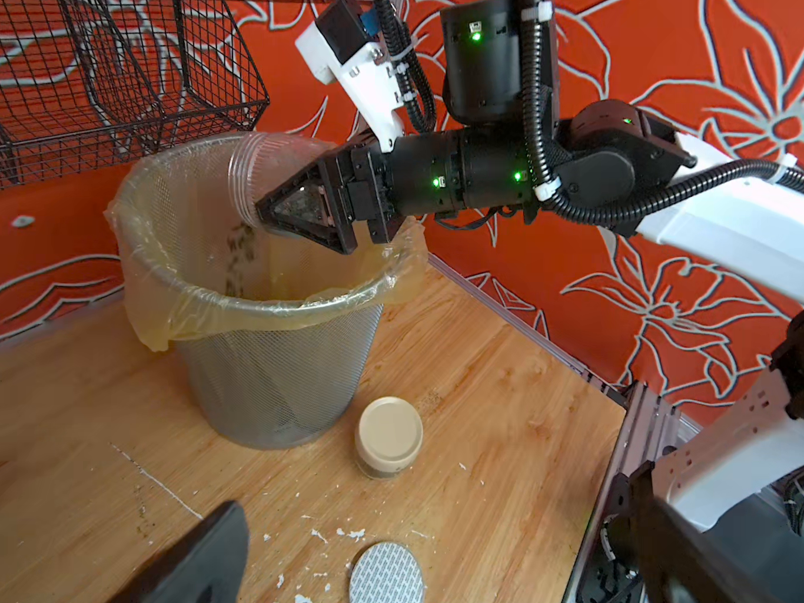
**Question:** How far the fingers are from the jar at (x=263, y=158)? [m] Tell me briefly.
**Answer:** Something like 0.449 m.

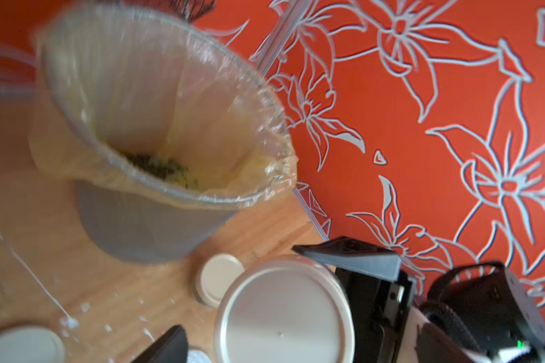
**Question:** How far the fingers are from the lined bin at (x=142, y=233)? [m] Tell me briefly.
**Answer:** Something like 0.317 m.

